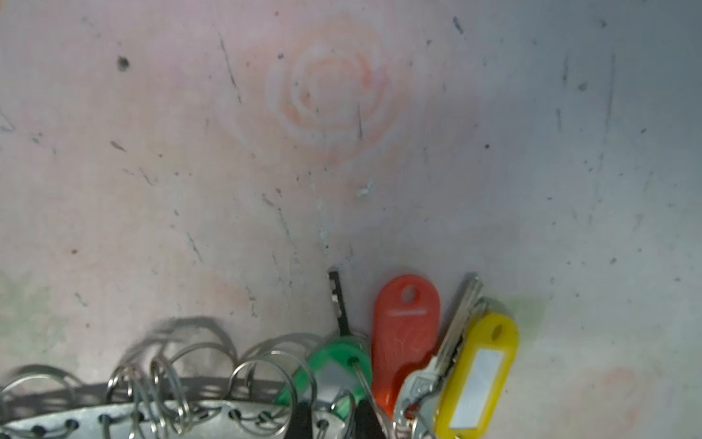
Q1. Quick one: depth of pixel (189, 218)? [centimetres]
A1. About 9 cm

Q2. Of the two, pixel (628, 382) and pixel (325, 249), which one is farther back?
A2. Pixel (628, 382)

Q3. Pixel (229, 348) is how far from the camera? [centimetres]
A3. About 10 cm

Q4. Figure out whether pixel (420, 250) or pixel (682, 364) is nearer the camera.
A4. Pixel (420, 250)

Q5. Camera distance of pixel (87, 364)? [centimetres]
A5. About 9 cm

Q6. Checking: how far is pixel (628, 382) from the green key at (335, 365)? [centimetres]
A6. About 11 cm

